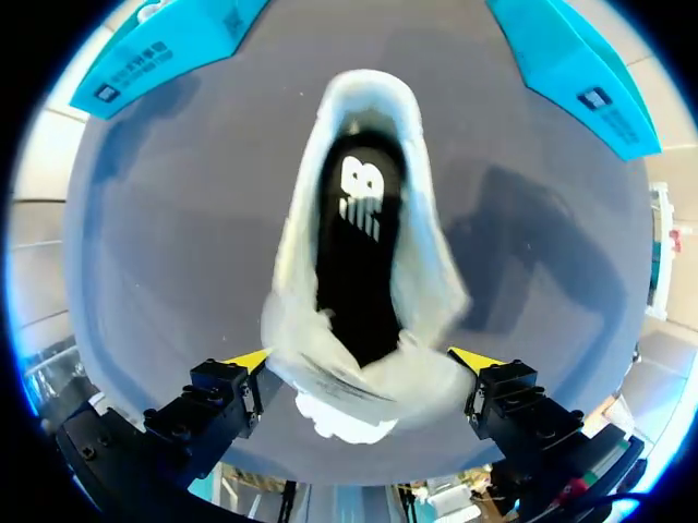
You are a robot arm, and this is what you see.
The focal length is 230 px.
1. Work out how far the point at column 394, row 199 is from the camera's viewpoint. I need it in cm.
Approx. 15.7 cm.
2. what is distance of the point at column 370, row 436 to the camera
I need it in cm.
Approx. 16.6 cm.
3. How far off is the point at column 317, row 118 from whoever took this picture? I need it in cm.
Approx. 18.7 cm.
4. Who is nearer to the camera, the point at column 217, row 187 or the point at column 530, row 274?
The point at column 217, row 187.
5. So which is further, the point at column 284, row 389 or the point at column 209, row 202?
The point at column 284, row 389.
